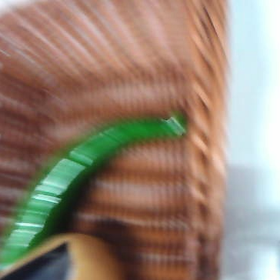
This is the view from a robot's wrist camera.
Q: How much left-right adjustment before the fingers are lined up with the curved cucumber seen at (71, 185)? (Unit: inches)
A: 2.7 in to the left
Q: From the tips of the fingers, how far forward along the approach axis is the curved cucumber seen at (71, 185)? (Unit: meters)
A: 0.106 m
